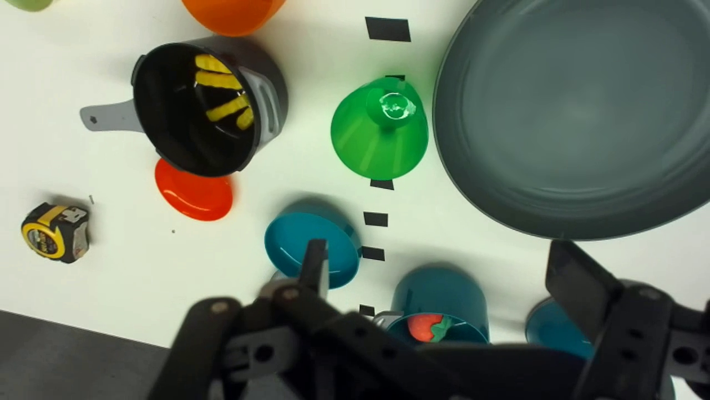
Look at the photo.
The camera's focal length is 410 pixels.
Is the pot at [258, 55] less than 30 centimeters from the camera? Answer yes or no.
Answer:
no
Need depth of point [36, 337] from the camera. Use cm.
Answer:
133.0 centimeters
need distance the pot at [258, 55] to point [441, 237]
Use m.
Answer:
0.268 meters
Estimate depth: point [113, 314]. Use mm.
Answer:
682 millimeters
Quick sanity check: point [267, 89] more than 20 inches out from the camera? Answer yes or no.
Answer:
no
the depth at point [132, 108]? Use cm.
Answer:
36.1 centimeters
